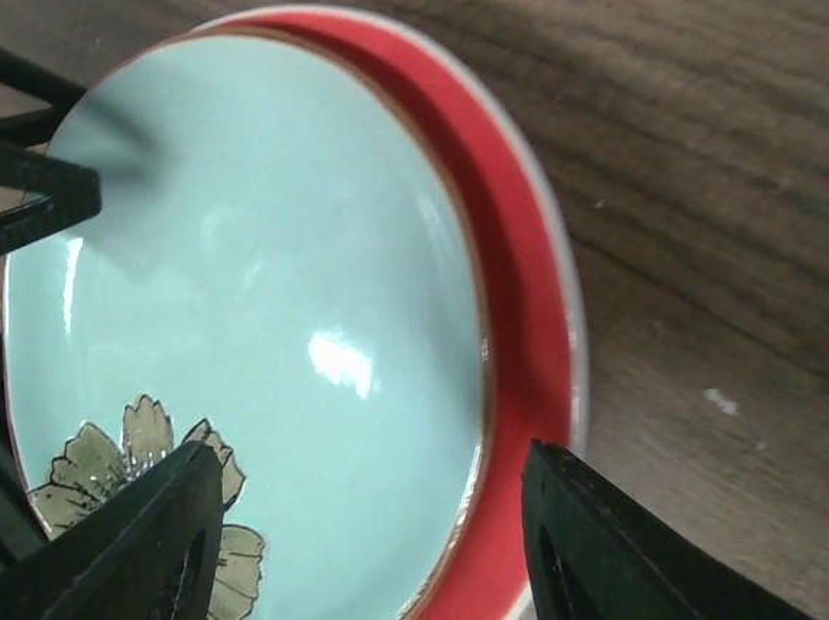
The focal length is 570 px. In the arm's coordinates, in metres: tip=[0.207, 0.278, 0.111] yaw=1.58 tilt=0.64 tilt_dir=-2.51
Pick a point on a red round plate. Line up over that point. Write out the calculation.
Red round plate: at (537, 349)
Going straight down, the gripper lands at: (450, 425)
Error right in the picture ≈ 0.022 m
Error up in the picture ≈ 0.019 m
Picture right, in the arm's axes = (cos(yaw), sin(yaw)) = (cos(1.58), sin(1.58)) = (-0.009, 1.000)
Picture up, in the arm's axes = (-sin(yaw), cos(yaw)) = (-1.000, -0.009)
Move = error right * picture right + error up * picture up = 0.022 * (-0.009, 1.000) + 0.019 * (-1.000, -0.009) = (-0.019, 0.022) m
Target = tip + move = (0.207, 0.278) + (-0.019, 0.022) = (0.188, 0.300) m
Distance to move = sqrt((-0.019)^2 + 0.022^2) = 0.029 m
Lined up already (within 0.02 m)? 0.029 >= 0.02, so no
